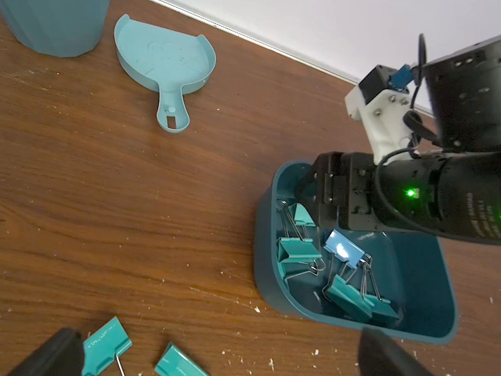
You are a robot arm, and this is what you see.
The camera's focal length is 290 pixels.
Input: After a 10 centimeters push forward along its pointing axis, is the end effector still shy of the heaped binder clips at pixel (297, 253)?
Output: Yep
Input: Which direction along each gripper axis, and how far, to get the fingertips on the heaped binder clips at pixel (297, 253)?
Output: Right 9.7 centimeters; down 15.2 centimeters; forward 19.9 centimeters
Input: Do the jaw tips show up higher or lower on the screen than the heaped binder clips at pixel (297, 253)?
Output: Lower
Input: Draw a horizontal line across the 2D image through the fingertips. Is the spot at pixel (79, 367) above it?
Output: Nope
